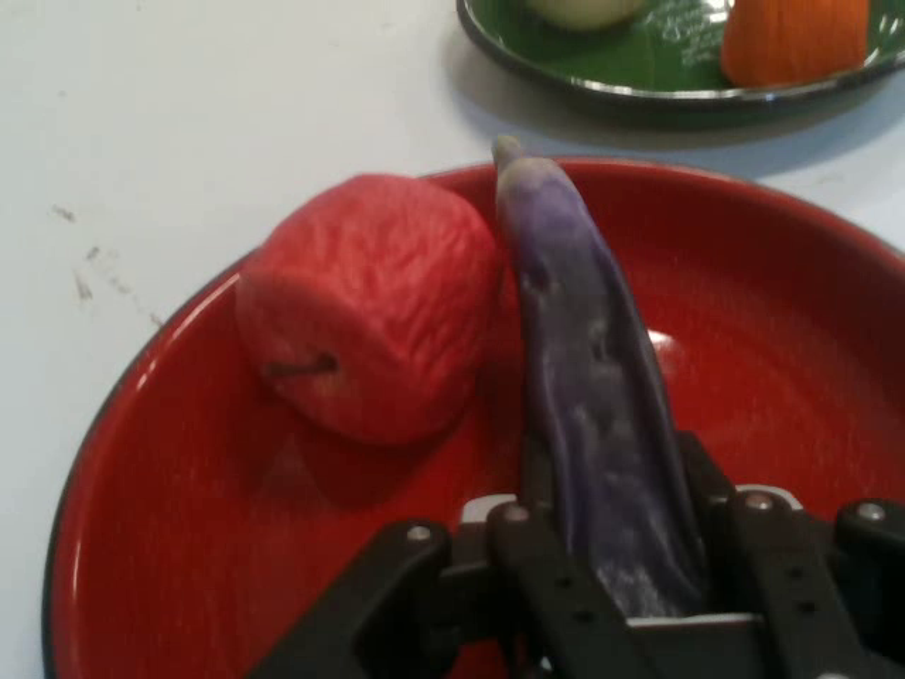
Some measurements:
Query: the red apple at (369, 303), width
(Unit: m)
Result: approximately 0.069 metres
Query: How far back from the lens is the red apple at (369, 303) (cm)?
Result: approximately 21.4 centimetres
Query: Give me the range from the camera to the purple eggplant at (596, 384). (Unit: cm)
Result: approximately 18.6 centimetres
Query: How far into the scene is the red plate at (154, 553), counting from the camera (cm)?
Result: approximately 22.1 centimetres
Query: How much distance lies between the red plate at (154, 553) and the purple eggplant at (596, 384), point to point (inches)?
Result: approximately 4.8 inches
